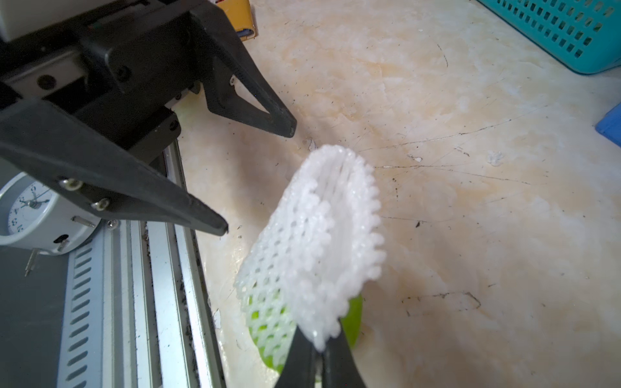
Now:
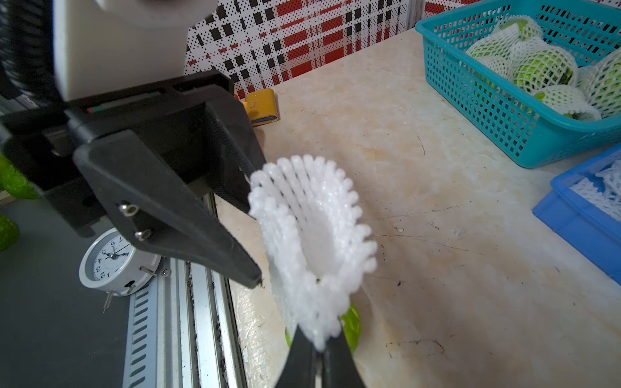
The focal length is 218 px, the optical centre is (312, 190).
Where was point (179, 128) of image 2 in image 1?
moved
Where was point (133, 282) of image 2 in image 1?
[66, 237]
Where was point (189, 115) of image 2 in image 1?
moved
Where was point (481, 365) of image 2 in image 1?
[531, 320]
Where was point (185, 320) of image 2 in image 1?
[139, 280]
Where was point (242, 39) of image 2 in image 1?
out of view
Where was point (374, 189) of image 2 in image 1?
[382, 111]
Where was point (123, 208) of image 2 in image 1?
moved
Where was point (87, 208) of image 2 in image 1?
moved
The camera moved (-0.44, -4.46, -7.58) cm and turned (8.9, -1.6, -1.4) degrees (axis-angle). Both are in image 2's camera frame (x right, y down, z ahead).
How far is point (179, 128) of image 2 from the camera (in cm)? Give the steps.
Match in image 1: it moved, so can't triangulate
Depth by eye ~ 11.1 cm
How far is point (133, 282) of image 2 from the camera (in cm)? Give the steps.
Match in image 1: (66, 237)
Lens distortion: small
With the camera's turn undone = (66, 237) rotated by (-8.9, 1.6, 1.4) degrees = (68, 266)
Parallax in x = 68 - 133 = -65 px
Pixels from centre = 68 - 312 = -244 px
Depth = (focal length * move right - pixels from centre * move ahead) / parallax = (218 * (-0.44) - (-244) * (-7.58)) / (-65) = (-95.92 - 1849.52) / (-65) = -1945.44 / (-65) = 29.9 cm
